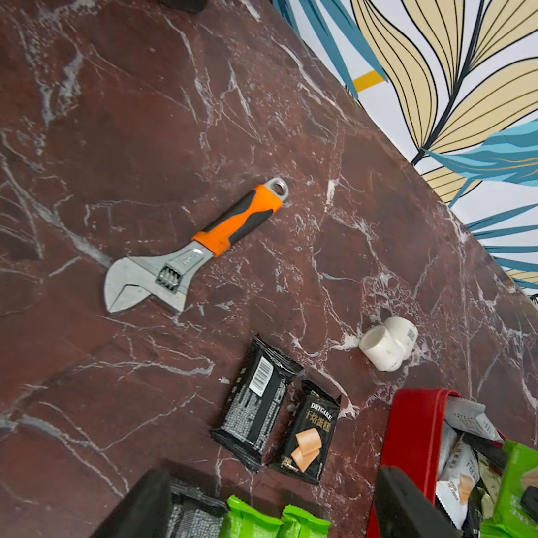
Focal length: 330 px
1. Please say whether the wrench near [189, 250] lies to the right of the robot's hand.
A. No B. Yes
A.
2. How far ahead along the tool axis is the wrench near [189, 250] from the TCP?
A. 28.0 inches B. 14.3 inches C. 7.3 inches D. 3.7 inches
C.
